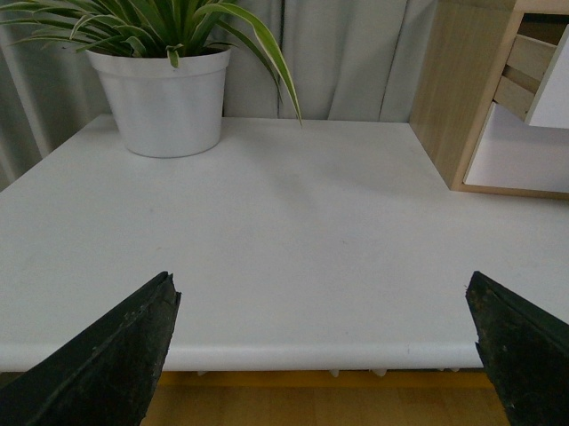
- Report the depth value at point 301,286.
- 30.3cm
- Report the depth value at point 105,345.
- 6.9cm
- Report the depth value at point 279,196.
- 42.5cm
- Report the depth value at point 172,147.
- 48.5cm
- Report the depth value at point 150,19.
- 37.7cm
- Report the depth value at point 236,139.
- 56.0cm
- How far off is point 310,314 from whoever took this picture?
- 27.8cm
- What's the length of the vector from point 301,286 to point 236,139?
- 32.7cm
